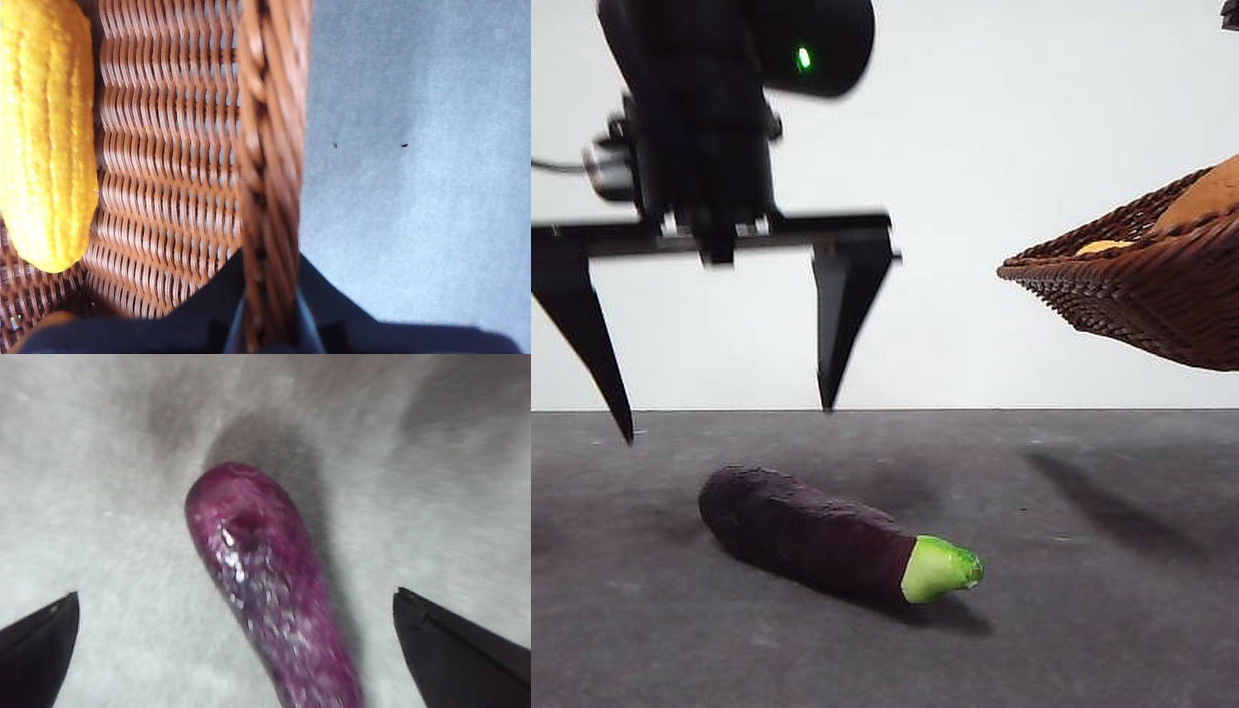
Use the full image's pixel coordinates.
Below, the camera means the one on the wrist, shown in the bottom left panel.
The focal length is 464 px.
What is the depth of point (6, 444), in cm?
17.5
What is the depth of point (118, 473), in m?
0.182
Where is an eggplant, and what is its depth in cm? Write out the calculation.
Position in the image: (266, 593)
Opposite edges: (246, 635), (328, 594)
Size in pixels = sqrt((328 - 246)**2 + (635 - 594)**2) = 92 px
Real size ~ 3.4 cm
Depth = focal length * real size / size in pixels = 464 * 3.4 / 92 = 17.1 cm
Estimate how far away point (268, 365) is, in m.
0.181
